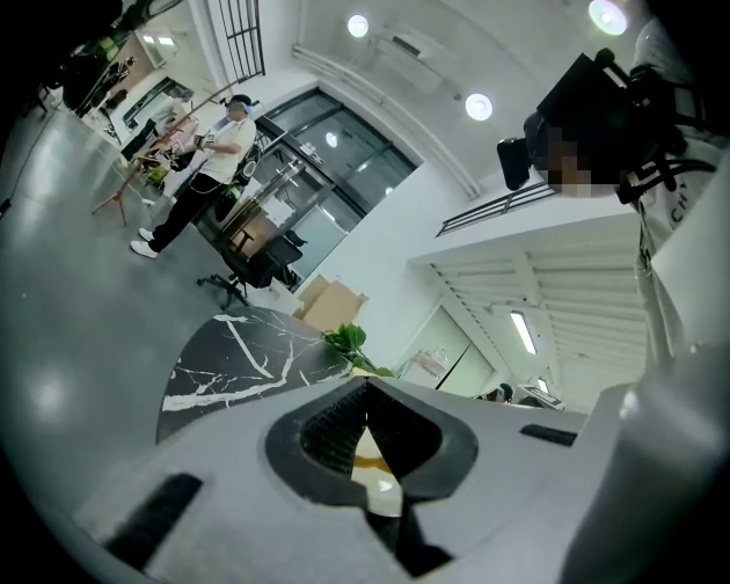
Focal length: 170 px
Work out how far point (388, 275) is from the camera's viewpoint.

3.33 meters

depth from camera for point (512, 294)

2.30 meters

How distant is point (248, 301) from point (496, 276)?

3.63 meters

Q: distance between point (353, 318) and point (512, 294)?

2.68 meters

